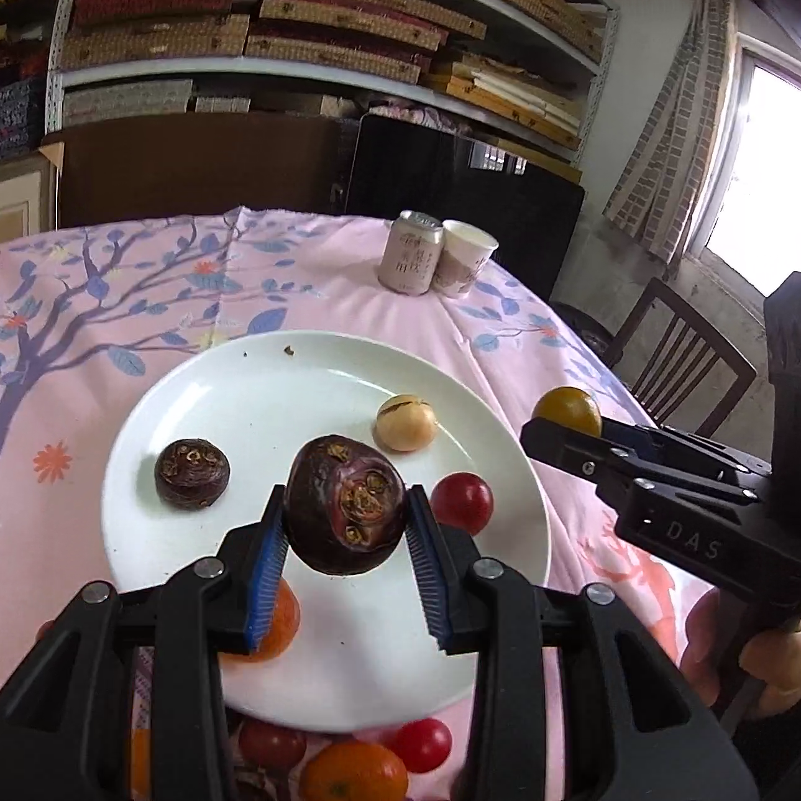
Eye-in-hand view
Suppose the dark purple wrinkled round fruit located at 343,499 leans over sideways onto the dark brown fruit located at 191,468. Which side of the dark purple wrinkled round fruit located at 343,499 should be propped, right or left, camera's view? left
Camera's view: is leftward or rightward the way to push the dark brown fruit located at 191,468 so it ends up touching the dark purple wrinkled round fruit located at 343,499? rightward
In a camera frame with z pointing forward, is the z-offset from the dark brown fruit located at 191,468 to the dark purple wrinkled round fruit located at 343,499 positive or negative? negative
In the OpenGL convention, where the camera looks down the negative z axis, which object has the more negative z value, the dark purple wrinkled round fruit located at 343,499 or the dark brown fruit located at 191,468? the dark brown fruit
